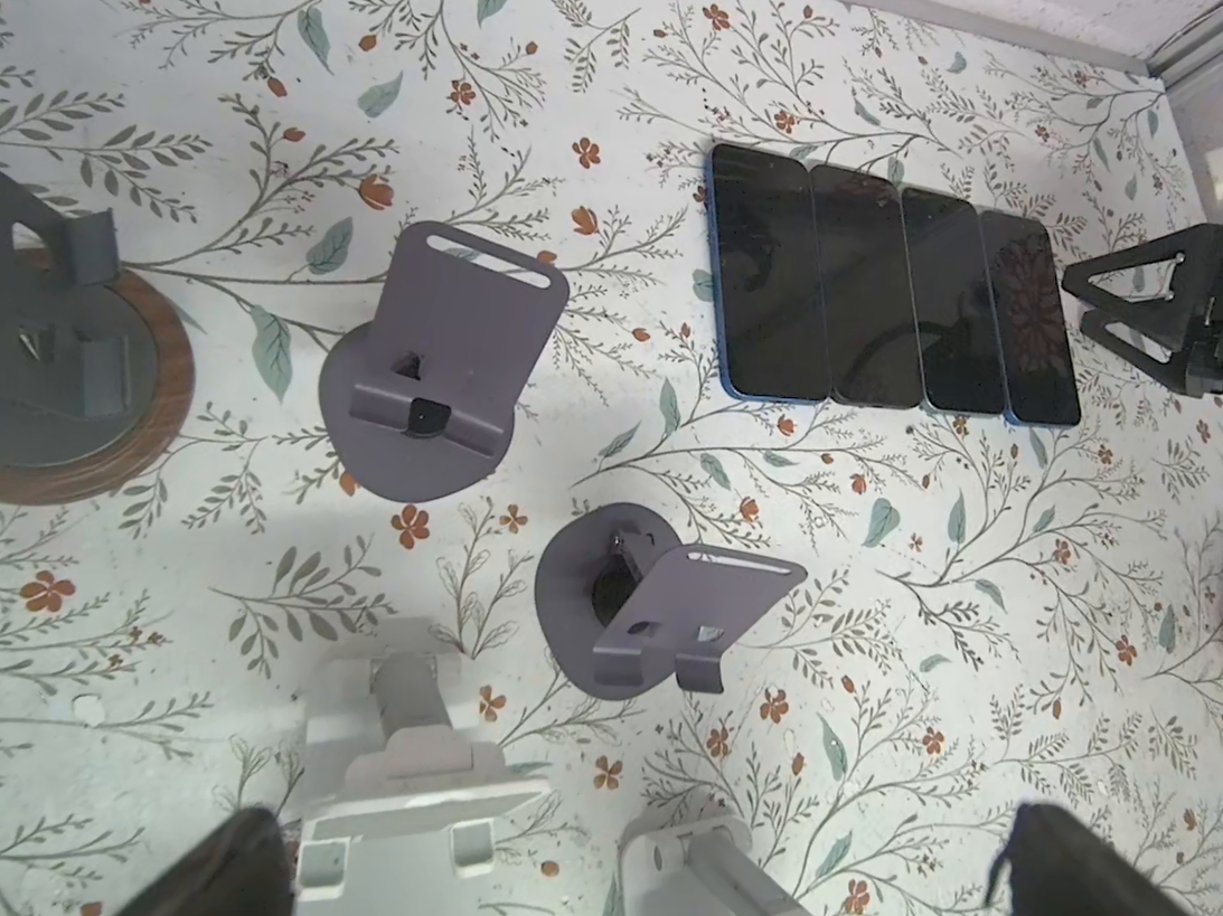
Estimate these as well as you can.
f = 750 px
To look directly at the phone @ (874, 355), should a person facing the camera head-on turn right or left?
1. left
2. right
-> 1. left
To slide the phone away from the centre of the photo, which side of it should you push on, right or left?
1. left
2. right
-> 1. left
